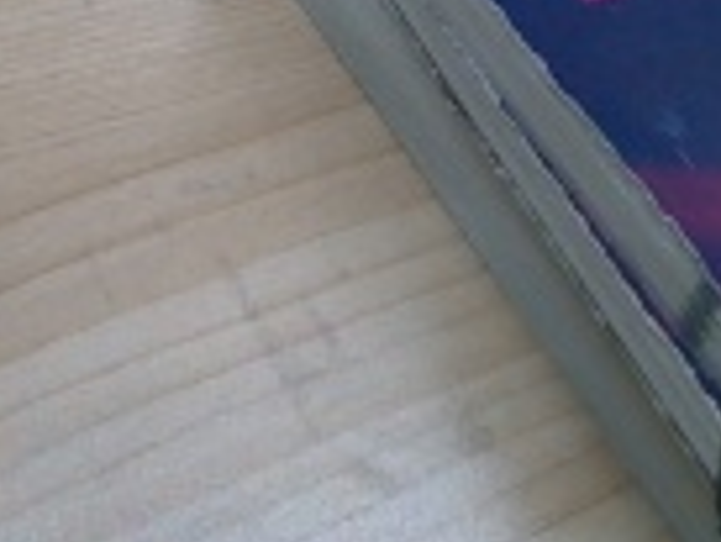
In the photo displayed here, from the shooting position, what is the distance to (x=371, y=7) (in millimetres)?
192

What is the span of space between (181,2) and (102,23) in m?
0.015

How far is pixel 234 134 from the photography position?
0.626 ft

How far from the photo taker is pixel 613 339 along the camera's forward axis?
16.2 centimetres

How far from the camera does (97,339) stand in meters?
0.163

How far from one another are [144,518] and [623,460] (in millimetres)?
67

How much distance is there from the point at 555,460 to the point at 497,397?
1.2 cm

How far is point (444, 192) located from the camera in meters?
0.188

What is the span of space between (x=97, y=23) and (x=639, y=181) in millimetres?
98

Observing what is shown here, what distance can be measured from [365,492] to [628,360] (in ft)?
0.125

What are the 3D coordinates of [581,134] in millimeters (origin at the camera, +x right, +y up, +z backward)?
(27, 18, -157)

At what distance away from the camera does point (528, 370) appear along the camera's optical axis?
0.577 ft

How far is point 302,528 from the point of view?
0.154 meters

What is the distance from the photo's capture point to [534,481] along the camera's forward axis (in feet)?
0.545

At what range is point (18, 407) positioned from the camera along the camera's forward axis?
0.155 m

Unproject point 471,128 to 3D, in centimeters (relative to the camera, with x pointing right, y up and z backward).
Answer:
(1.5, 2.1, -17.7)

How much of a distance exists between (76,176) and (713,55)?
0.307 feet

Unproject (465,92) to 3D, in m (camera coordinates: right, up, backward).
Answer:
(0.014, 0.026, -0.174)
